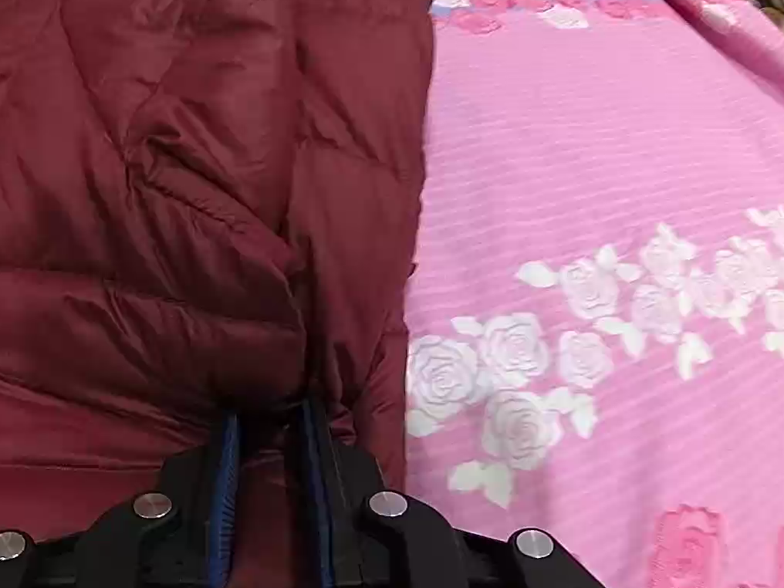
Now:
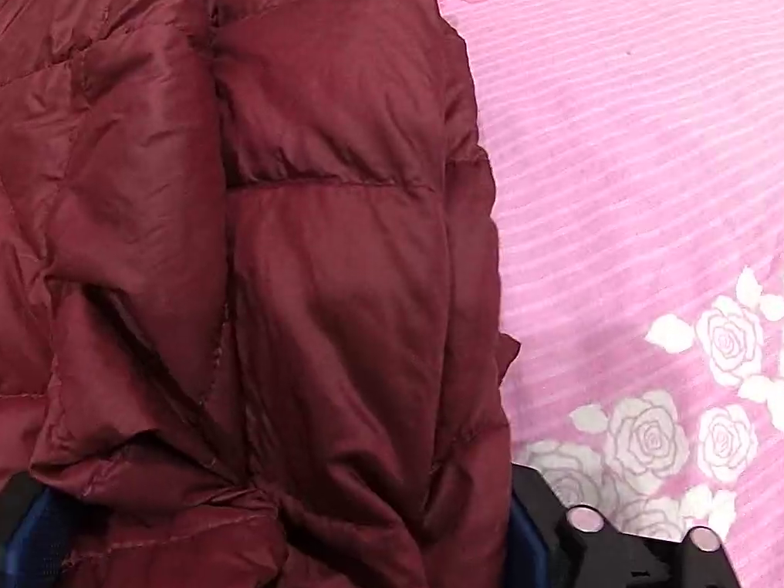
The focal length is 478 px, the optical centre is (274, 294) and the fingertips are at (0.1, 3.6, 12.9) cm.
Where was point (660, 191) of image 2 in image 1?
[539, 183]
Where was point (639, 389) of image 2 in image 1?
[509, 310]
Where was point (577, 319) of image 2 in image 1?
[460, 257]
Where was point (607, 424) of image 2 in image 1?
[482, 331]
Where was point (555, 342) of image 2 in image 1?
[442, 269]
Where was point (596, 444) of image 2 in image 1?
[472, 344]
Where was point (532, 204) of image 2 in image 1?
[434, 177]
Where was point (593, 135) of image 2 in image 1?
[492, 138]
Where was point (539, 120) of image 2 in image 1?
[451, 122]
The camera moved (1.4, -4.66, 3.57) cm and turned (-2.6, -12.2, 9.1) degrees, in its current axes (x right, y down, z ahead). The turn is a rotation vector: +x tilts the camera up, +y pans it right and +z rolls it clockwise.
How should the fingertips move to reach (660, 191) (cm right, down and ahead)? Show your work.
In image 1: (539, 183)
Lens distortion: large, but it has little effect on this depth
With the camera's turn undone = (539, 183) rotated by (2.6, 12.2, -9.1) degrees = (669, 83)
Parallax in y = 83 - 191 = -108 px
Pixels from centre = 83 - 294 = -211 px
Depth = (focal length · move down - pixels from centre · move ahead) / parallax = (478 · (-4.66) - (-211) · 3.57) / (-108) = (-2227.48 - (-753.27)) / (-108) = -1474.21 / (-108) = 13.7 cm
Right of the camera ≈ 14.9 cm
Down from the camera ≈ -4.0 cm
From the fingertips = (right, down, depth) - fingertips = (14.9, -4.0, 13.7) - (0.1, 3.6, 12.9) = (14.8, -7.6, 0.8) cm
Between the fingers? no
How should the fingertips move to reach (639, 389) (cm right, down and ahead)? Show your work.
In image 1: (509, 310)
Lens distortion: too large to triangulate
Depth by eye ≈ 11.0 cm
Right of the camera ≈ 10.9 cm
Down from the camera ≈ 2.8 cm
From the fingertips = (right, down, depth) - fingertips = (10.9, 2.8, 11.0) - (0.1, 3.6, 12.9) = (10.8, -0.8, -1.9) cm
Between the fingers? no
